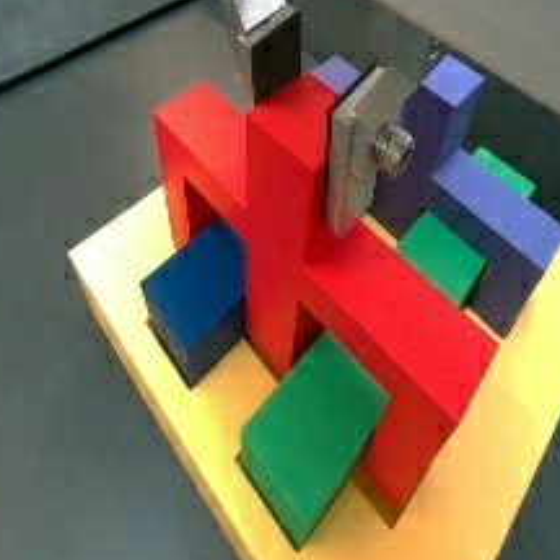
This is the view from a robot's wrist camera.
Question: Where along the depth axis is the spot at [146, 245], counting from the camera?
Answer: Roughly 23.5 centimetres

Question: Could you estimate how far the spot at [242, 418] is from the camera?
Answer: Roughly 19.1 centimetres

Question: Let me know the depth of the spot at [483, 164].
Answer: Roughly 23.9 centimetres

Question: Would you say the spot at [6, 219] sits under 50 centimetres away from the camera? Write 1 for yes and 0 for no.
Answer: 1

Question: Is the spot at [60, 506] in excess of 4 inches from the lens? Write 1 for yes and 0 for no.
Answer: 1

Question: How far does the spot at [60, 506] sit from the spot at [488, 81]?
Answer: Roughly 36.0 centimetres

